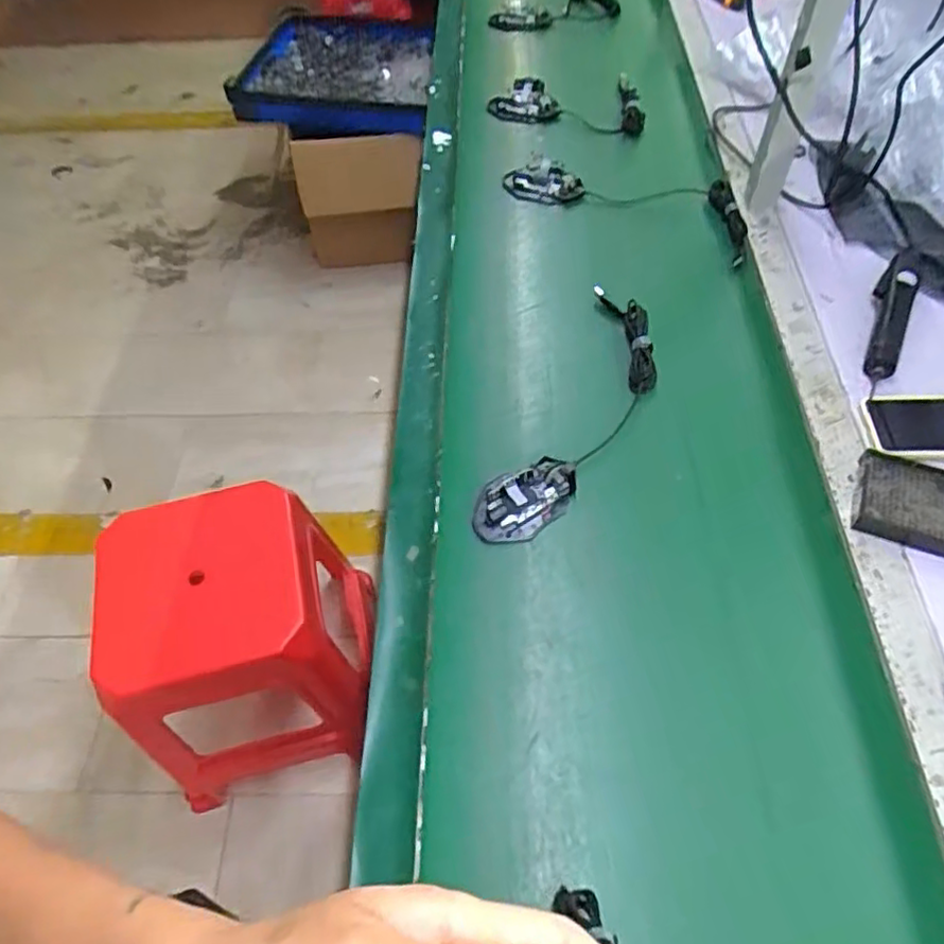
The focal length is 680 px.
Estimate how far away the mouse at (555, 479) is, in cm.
74.4
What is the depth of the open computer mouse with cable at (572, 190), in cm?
97.7
